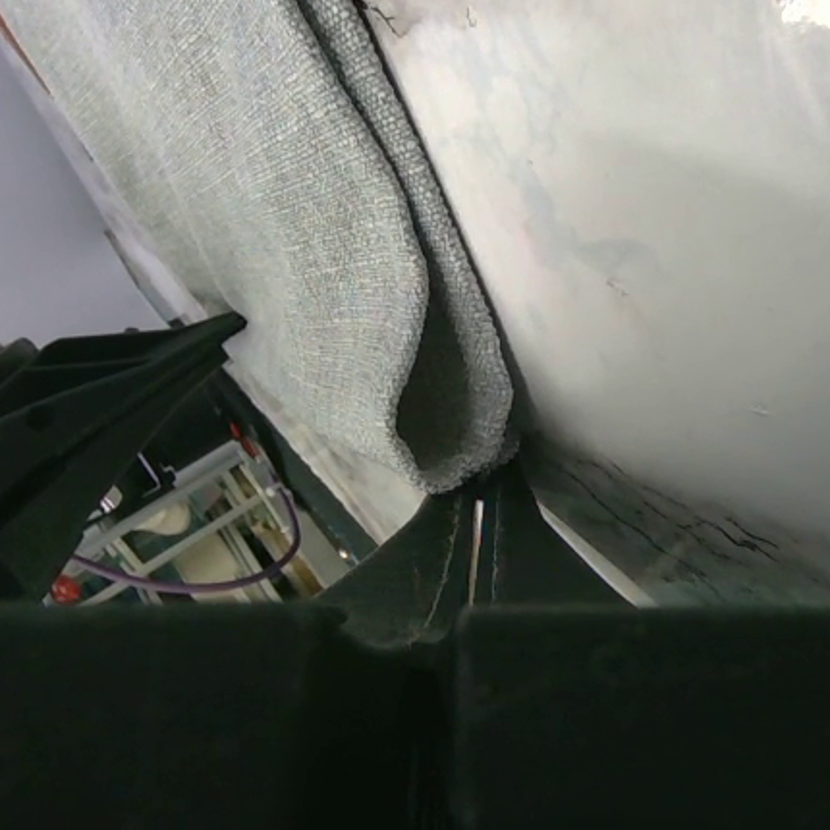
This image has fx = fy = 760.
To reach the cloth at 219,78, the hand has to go left.
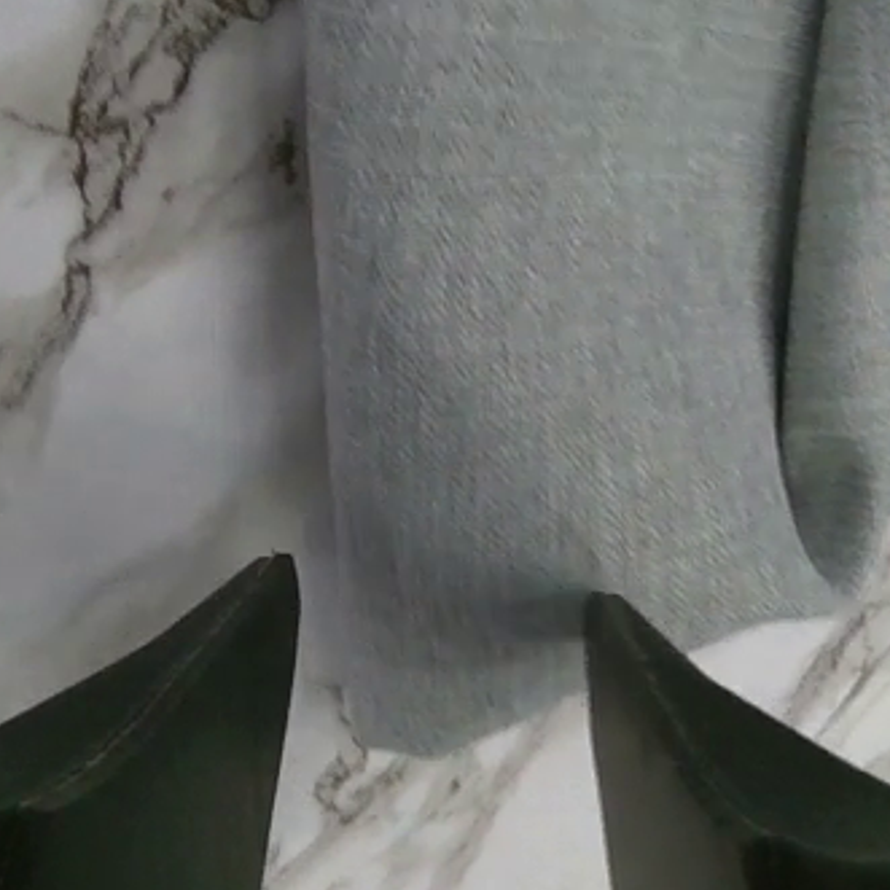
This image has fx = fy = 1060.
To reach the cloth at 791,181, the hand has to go right.
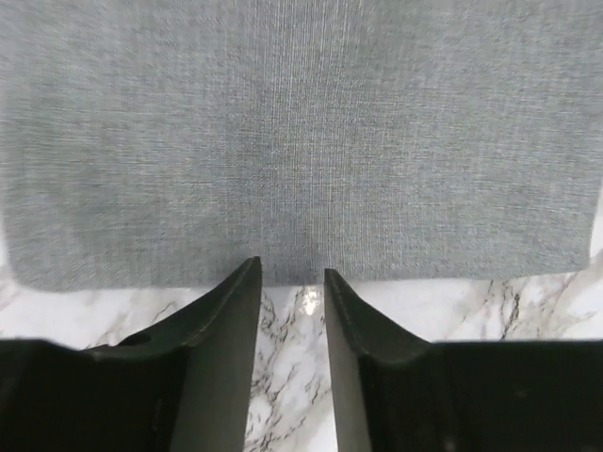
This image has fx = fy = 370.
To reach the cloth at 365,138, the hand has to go right.
